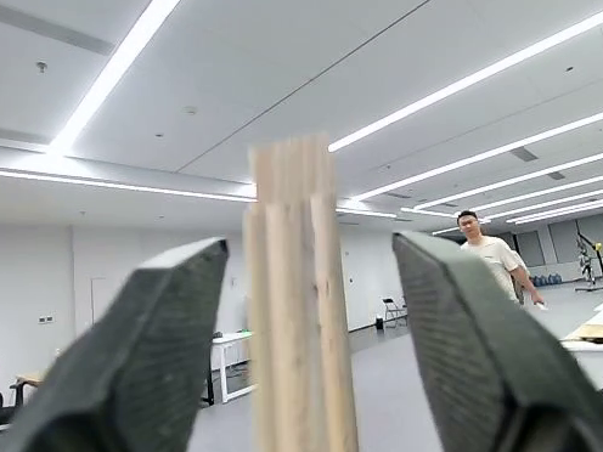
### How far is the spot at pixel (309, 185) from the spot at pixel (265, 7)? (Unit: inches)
89

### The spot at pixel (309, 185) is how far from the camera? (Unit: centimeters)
10

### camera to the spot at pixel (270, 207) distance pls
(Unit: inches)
4

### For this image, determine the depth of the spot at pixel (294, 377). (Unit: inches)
3

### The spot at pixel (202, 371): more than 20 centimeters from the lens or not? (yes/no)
no

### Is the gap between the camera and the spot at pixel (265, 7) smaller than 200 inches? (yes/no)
yes

